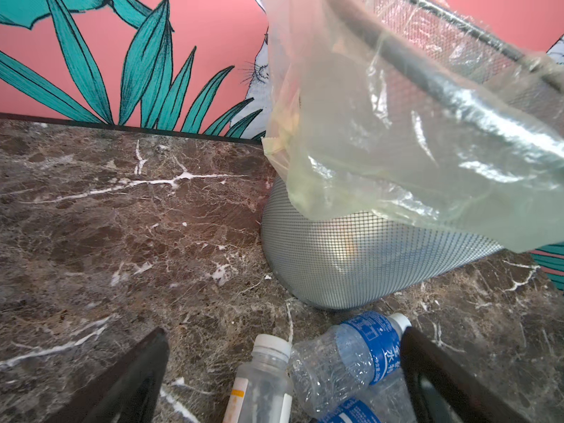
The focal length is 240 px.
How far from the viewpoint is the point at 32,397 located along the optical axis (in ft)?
0.686

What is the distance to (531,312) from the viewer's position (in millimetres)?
453

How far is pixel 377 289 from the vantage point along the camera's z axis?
0.265 metres

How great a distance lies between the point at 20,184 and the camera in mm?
297

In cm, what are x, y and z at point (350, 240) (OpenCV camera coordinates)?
(6.2, 2.4, 21.7)

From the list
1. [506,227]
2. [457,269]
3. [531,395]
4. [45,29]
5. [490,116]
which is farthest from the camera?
[457,269]

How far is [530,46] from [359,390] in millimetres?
701

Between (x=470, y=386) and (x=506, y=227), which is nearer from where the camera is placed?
(x=470, y=386)

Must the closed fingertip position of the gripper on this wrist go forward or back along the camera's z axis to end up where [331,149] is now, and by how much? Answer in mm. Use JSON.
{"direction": "forward", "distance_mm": 41}

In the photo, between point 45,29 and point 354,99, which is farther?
point 45,29

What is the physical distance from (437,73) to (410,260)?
0.477ft

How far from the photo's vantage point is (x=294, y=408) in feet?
0.862

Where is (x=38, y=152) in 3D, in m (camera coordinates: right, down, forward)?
(-0.338, -0.077, 0.326)

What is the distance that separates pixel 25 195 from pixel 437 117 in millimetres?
430

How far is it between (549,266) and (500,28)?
52.8 cm

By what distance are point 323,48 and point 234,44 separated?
308 millimetres

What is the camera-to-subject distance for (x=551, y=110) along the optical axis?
223 mm

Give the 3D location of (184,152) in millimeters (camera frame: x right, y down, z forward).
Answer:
(-168, -95, 405)

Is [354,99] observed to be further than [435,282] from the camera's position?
No

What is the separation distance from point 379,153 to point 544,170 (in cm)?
6.6

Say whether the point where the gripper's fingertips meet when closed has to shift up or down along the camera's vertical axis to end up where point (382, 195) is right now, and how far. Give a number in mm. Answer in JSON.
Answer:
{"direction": "up", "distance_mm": 57}

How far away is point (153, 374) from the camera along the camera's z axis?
0.284 feet

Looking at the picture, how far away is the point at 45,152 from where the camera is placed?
0.329 metres

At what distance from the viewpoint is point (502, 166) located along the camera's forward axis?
4.09 inches

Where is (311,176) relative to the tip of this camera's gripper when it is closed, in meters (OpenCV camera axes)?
(0.020, -0.070, 0.060)

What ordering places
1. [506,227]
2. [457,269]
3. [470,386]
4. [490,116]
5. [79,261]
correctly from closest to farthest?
[470,386], [490,116], [506,227], [79,261], [457,269]

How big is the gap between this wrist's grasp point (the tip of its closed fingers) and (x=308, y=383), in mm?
177
